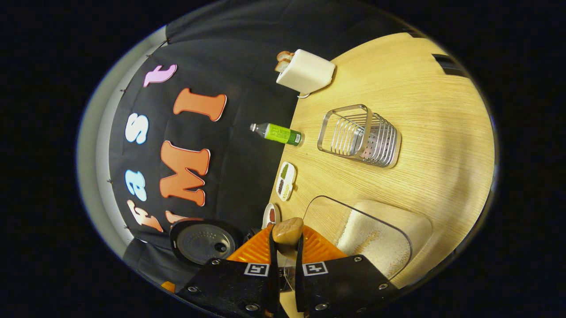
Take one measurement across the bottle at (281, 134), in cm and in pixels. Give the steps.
True size ≈ 19.3 cm
Edge pixels: (249, 126), (300, 139)
Apparent size = √((300 - 249)² + (139 - 126)²) = 53 px
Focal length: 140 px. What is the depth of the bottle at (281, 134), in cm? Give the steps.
Depth = focal length × true size / apparent size = 140 × 19.3 / 53 = 51.0 cm
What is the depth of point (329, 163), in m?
0.365
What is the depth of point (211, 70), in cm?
55.4
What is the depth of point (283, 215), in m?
0.556
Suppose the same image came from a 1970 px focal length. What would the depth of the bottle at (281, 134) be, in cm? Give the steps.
Depth = focal length × true size / apparent size = 1970 × 19.3 / 53 = 717.4 cm
